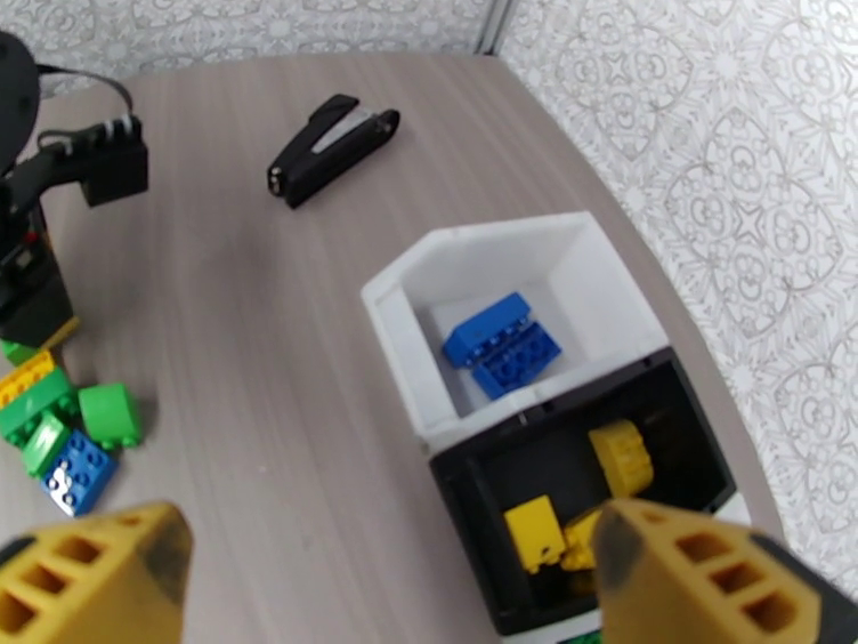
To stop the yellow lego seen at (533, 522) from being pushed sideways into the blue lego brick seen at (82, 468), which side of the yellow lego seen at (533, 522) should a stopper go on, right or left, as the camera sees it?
left

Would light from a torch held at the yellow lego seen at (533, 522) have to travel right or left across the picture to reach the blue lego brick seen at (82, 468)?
left

